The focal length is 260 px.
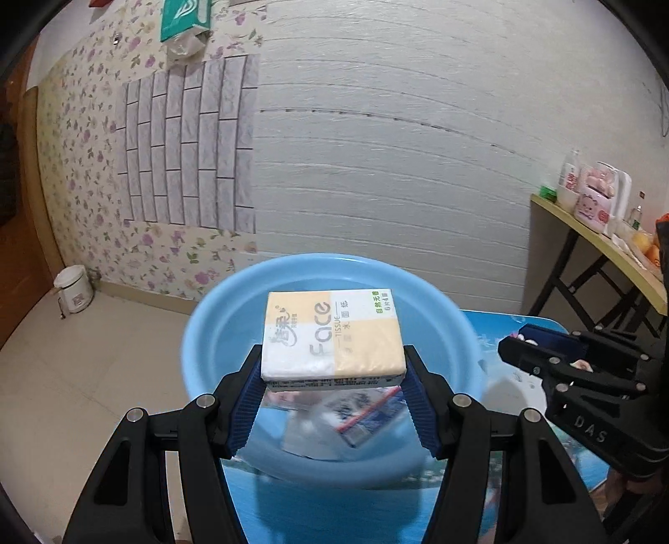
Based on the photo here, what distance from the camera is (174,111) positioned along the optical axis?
584 millimetres

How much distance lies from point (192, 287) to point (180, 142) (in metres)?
0.604

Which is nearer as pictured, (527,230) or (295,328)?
(295,328)

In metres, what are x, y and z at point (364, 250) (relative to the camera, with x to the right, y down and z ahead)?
(0.100, -0.107, 0.824)

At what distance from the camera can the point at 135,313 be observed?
1052 millimetres

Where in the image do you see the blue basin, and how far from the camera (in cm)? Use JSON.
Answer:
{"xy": [209, 335], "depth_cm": 20.4}

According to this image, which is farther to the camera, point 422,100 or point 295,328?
point 422,100

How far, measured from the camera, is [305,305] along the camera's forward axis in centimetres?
11.9

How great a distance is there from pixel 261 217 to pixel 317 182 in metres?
0.218

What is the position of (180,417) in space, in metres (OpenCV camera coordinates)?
(-0.046, 0.040, 0.060)

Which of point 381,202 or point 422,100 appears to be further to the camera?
point 381,202

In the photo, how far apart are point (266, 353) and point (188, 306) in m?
1.156

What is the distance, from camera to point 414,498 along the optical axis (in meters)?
0.160

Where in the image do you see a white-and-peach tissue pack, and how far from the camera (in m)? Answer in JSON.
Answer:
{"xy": [333, 335], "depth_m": 0.110}

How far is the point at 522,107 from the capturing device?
18.81 inches

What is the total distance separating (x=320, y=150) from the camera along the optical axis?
25.85 inches

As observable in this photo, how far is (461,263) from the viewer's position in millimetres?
808

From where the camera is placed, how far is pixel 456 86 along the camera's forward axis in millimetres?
496

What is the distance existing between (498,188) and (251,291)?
2.537 feet
